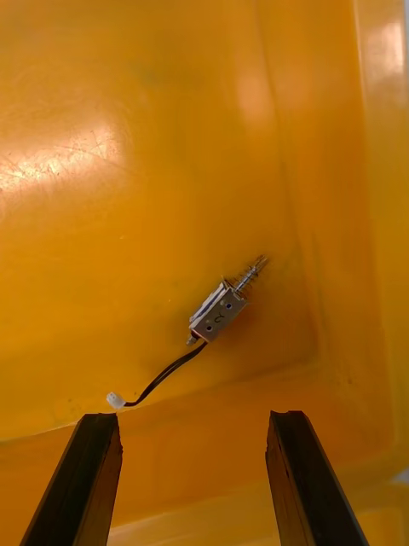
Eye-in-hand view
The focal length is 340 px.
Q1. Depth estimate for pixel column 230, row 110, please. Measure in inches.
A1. 6.3

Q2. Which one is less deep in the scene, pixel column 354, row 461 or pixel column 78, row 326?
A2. pixel column 354, row 461

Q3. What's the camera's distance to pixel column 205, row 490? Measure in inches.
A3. 5.5

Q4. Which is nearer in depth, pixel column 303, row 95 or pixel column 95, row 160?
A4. pixel column 303, row 95

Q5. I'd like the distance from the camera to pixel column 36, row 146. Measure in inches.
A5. 6.1

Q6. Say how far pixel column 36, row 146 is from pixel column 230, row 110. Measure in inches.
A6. 3.7

